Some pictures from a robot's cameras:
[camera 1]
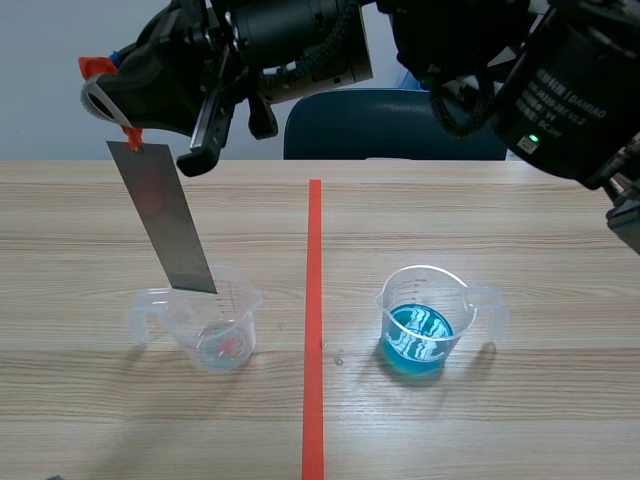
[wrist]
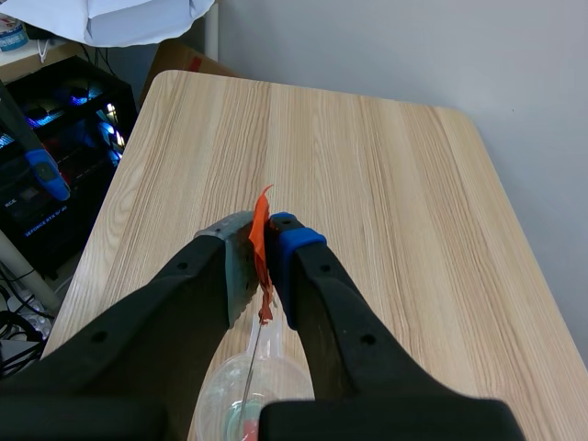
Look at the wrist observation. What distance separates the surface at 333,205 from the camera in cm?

51.7 cm.

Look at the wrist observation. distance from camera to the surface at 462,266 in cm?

48.6 cm.

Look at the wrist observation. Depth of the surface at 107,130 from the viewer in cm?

114.4 cm.

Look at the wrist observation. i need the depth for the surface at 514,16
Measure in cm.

56.6 cm.

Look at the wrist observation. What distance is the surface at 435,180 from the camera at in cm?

57.7 cm.

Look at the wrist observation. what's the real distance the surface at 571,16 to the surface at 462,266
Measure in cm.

41.1 cm.

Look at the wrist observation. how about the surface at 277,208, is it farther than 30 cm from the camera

Yes.

